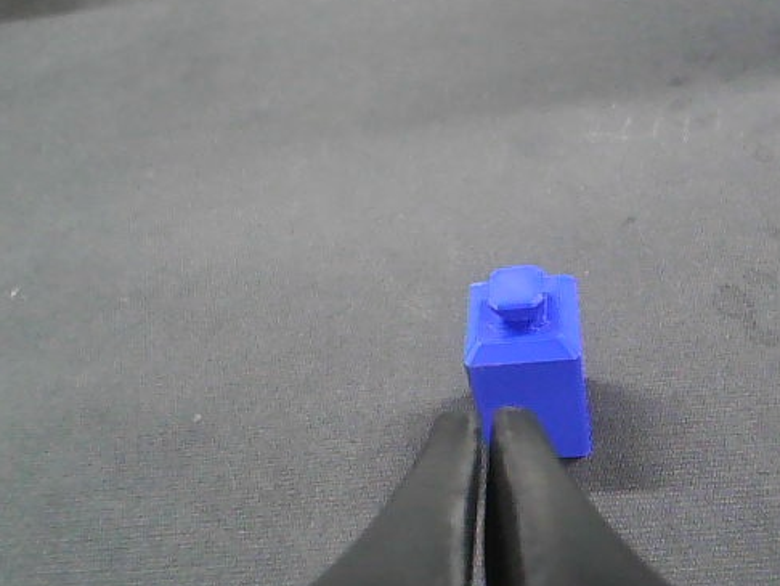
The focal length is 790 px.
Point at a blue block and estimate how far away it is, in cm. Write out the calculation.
Position in the image: (524, 337)
Opposite edges: (466, 369), (581, 358)
Span in pixels = sqrt((581 - 466)^2 + (369 - 358)^2) = 116 px
Actual span ≈ 4.4 cm
Depth = focal length * actual span / span in pixels = 790 * 4.4 / 116 = 30.0 cm
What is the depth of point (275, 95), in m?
0.63
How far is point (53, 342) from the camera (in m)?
0.45
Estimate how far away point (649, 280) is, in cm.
42.1
